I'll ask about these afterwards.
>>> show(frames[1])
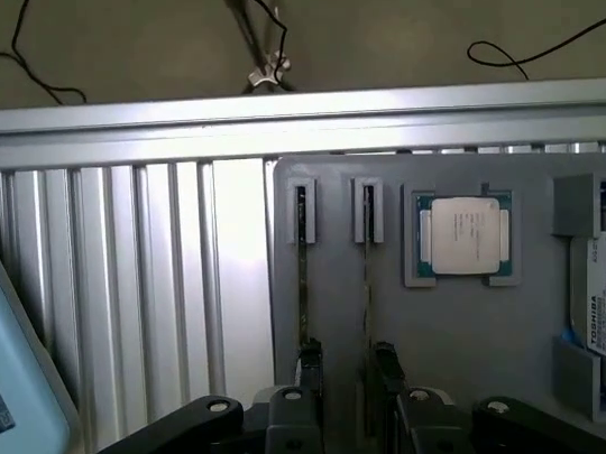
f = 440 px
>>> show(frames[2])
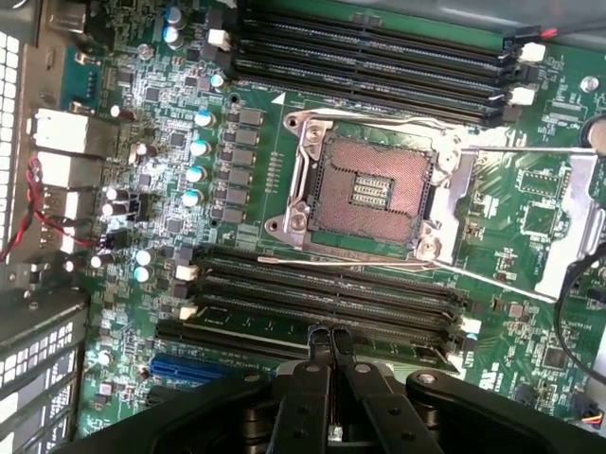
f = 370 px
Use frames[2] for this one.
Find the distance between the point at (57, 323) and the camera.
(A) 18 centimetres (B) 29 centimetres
A
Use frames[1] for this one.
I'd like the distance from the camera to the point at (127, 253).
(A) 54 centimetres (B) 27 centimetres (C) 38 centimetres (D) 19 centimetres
B
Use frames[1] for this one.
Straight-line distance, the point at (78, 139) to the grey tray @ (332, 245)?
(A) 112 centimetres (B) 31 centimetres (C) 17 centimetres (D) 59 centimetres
C
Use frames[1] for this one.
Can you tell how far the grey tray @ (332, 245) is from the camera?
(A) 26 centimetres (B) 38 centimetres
A
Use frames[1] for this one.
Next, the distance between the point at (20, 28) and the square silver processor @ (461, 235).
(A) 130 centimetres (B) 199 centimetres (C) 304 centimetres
A
